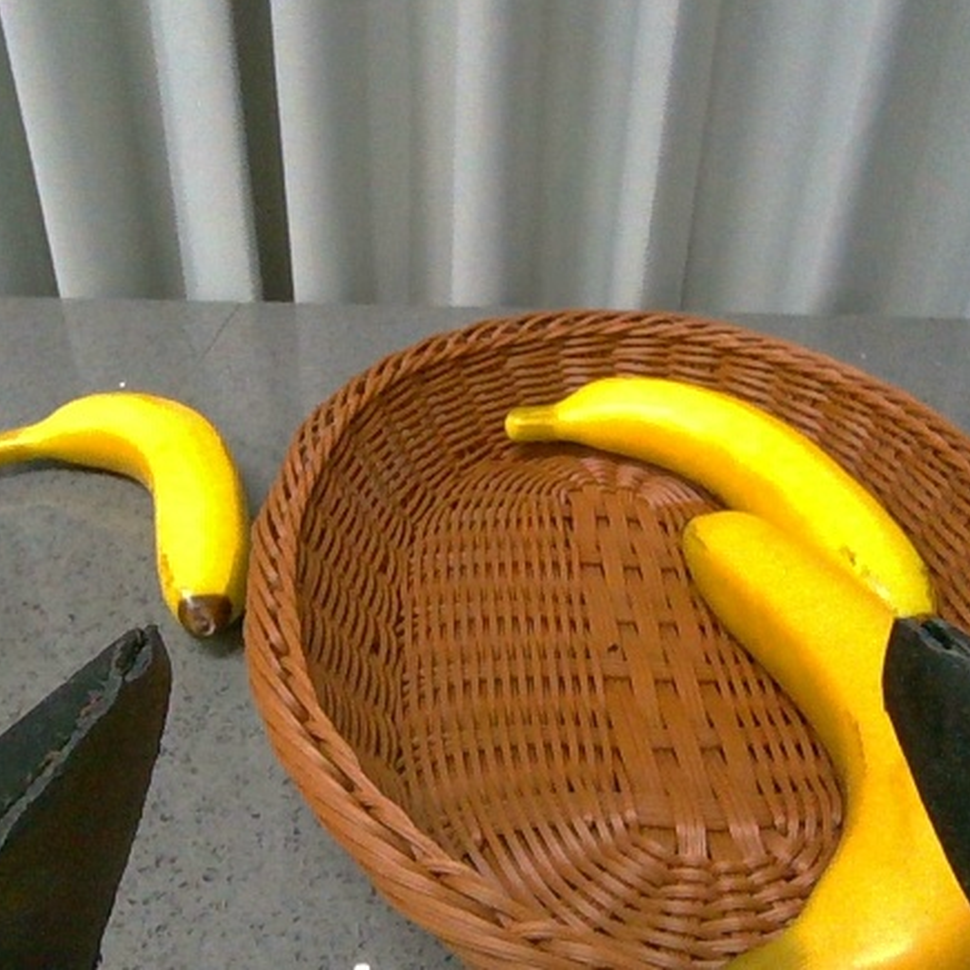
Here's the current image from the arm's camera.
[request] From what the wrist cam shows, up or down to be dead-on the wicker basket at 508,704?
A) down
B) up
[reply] A)
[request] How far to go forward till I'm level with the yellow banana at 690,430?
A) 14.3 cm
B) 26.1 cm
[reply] B)
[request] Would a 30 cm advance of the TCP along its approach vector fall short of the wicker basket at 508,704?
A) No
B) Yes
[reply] A)
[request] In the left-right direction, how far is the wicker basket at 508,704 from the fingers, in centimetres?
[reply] Right: 1.7 cm
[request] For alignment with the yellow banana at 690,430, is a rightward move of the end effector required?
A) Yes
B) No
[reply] A)
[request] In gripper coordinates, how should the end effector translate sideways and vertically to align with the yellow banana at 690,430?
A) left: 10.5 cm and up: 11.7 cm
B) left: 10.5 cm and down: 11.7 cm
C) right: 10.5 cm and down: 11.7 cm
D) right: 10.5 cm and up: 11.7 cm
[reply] C)
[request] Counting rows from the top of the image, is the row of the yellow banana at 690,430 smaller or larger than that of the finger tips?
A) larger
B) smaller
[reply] B)
